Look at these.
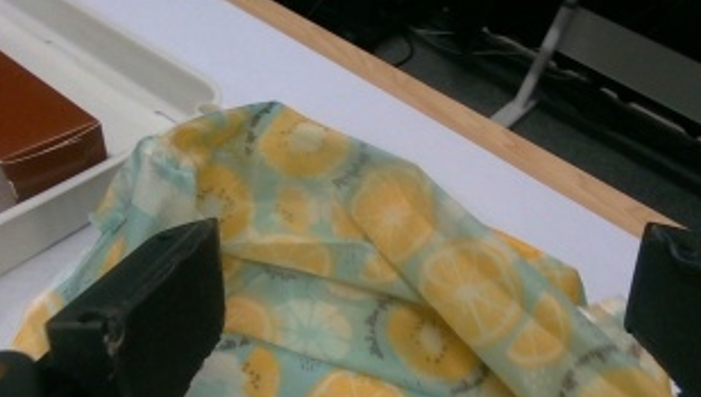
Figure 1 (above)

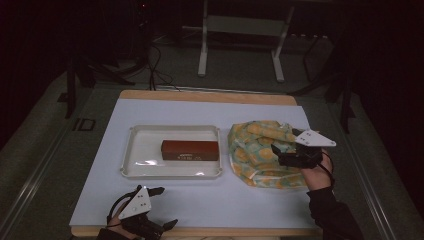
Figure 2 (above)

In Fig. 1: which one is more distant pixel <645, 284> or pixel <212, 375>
pixel <212, 375>
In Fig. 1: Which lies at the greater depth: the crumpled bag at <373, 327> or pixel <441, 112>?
pixel <441, 112>
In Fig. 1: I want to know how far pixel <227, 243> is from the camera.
around 24.5 centimetres
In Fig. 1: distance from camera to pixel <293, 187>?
around 26.9 centimetres
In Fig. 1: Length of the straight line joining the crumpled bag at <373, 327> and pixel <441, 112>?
around 27.0 centimetres
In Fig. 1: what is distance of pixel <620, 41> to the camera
around 143.1 centimetres
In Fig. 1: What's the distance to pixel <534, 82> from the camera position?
around 157.7 centimetres
